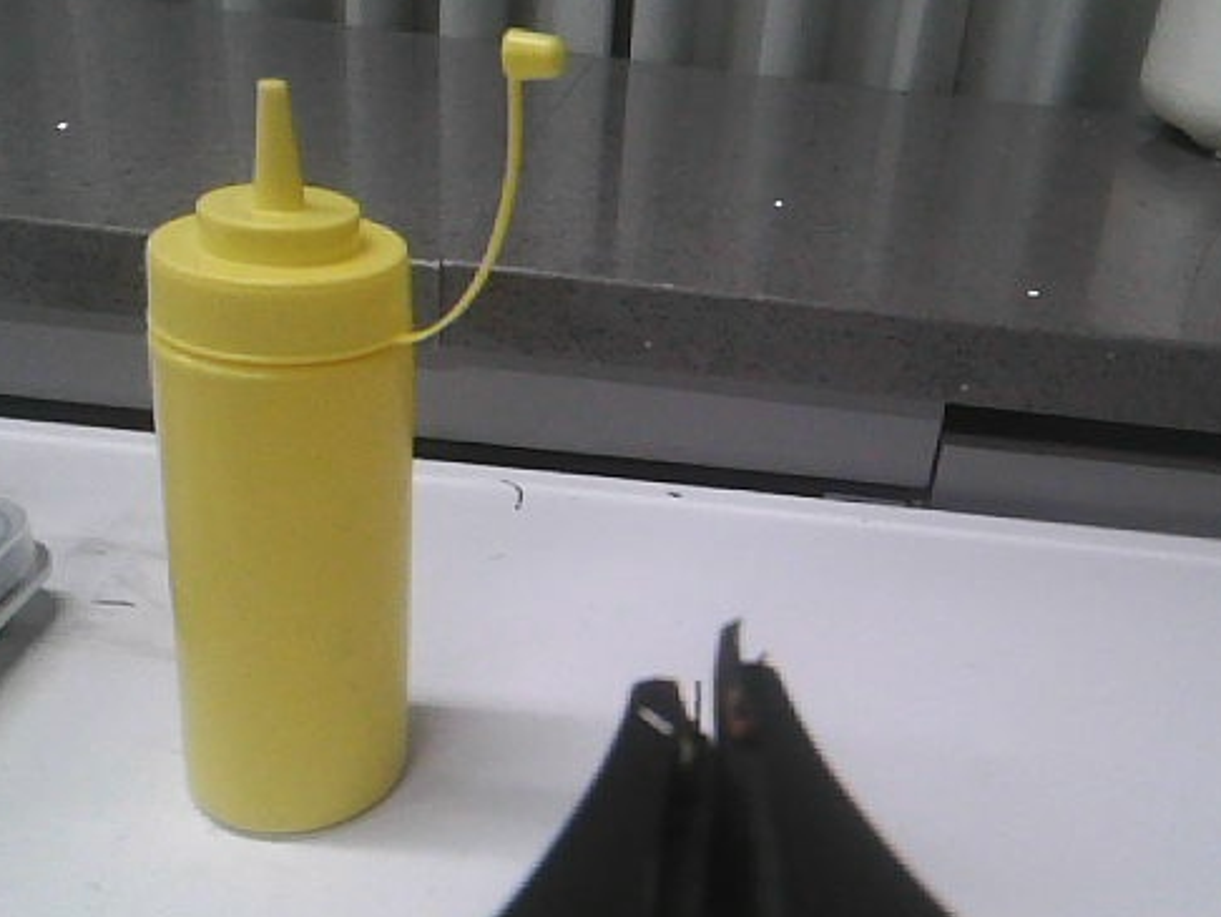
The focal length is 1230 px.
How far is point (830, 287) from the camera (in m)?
0.541
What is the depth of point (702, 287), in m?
0.523
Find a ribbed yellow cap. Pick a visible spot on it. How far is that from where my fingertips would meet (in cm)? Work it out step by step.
Where the fingertips would meet: at (717, 770), depth ≈ 11.7 cm
Ribbed yellow cap: at (277, 272), depth ≈ 28.2 cm
Ahead = object depth − fingertip depth = 28.2 − 11.7 = 16.5 cm
Right of the fingertips ≈ -9.6 cm
Down from the fingertips ≈ -6.8 cm
Straight-line distance = √(ahead² + right² + down²) = √(16.5² + (-9.6)² + (-6.8)²) = 20.3 cm
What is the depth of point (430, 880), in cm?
33.9
